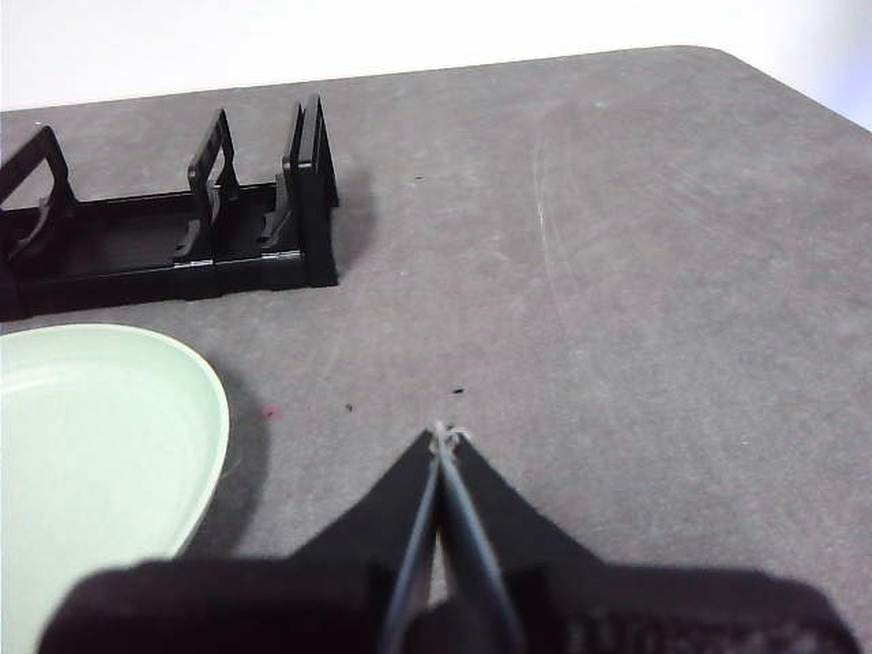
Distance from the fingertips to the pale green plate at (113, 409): 23 cm.
